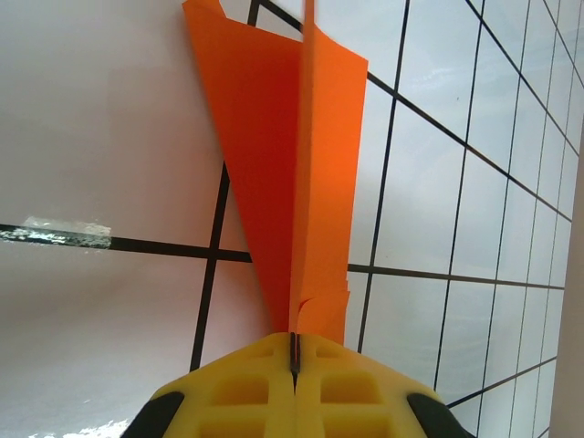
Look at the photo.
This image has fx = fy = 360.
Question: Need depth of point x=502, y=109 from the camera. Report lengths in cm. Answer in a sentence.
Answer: The range from the camera to point x=502, y=109 is 31.8 cm.

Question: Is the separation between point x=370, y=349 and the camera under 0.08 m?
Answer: no

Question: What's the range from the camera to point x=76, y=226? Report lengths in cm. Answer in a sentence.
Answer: The distance from the camera to point x=76, y=226 is 10.2 cm.

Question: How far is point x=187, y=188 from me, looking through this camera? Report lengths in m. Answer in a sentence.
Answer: The distance from the camera to point x=187, y=188 is 0.124 m.

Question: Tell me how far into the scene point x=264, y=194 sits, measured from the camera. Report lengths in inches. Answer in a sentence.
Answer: The z-distance from the camera to point x=264, y=194 is 5.6 in.

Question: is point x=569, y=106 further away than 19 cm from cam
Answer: yes

